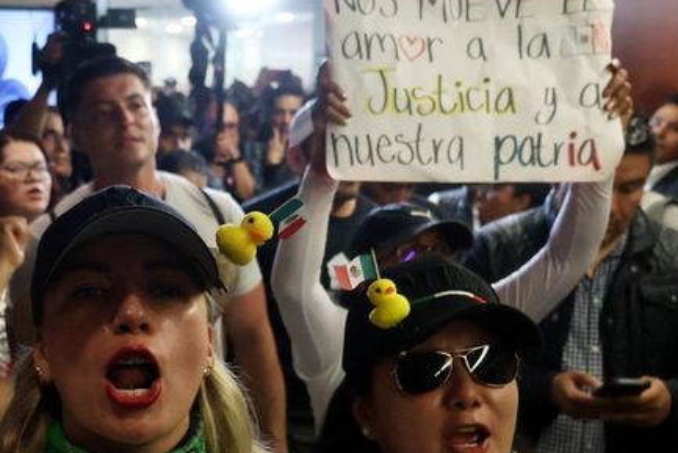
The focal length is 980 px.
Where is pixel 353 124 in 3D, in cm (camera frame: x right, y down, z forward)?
(3, -23, 224)

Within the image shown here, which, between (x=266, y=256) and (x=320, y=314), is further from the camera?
(x=266, y=256)

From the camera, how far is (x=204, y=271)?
4.41 feet

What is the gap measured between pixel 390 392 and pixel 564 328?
1433 mm

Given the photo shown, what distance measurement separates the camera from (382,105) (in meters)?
2.25

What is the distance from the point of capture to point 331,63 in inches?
89.1

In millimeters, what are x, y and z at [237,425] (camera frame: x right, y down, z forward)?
(-149, 292, 1410)

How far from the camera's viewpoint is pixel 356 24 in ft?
7.39

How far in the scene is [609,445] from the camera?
9.26ft

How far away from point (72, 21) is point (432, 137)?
3.34m

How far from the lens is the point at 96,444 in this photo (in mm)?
1288

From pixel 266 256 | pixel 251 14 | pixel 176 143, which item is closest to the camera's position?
pixel 266 256

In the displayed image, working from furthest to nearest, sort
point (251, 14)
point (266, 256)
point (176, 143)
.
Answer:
1. point (251, 14)
2. point (176, 143)
3. point (266, 256)

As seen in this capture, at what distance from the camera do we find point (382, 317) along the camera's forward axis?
1.51 meters

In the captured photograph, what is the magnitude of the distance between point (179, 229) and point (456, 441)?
559mm

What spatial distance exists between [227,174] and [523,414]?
4102 millimetres

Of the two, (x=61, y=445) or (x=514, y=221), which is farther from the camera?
(x=514, y=221)

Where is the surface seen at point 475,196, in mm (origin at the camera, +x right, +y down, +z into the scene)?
(714, -151, 5302)

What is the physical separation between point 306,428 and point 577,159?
1.09 m

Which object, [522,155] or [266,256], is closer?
[522,155]

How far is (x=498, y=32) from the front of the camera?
235cm

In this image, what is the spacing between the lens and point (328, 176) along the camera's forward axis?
87.7 inches

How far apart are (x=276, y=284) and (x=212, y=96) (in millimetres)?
4933
